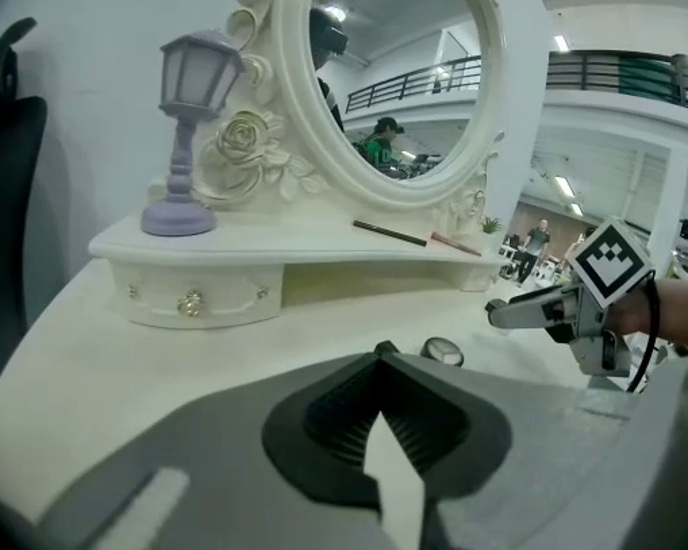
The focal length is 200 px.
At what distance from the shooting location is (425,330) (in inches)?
10.65

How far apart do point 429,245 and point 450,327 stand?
15.1cm

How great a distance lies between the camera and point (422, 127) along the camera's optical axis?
3298mm

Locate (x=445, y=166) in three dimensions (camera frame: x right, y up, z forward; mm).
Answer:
(226, 245, 386)

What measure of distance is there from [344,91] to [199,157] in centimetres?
581.4

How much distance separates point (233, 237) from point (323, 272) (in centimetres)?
18.2

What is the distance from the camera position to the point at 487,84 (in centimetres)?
30.8

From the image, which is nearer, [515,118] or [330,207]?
[330,207]

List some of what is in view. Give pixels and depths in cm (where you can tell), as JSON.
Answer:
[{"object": "round compact", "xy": [441, 352], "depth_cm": 20.9}, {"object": "purple lamp", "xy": [185, 135]}]

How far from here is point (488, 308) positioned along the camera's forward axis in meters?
0.347

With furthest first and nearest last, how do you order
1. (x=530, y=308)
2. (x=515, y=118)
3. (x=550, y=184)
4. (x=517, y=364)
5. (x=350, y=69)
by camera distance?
(x=350, y=69) > (x=550, y=184) > (x=515, y=118) > (x=517, y=364) > (x=530, y=308)

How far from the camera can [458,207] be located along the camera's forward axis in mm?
433

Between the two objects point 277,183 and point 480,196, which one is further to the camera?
point 480,196

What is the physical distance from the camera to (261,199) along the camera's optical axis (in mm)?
267

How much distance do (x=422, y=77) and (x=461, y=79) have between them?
91.6 cm

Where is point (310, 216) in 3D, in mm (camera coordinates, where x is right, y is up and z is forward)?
(-54, 90, 310)

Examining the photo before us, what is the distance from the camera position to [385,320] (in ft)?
0.903

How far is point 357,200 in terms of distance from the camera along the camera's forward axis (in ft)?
1.078
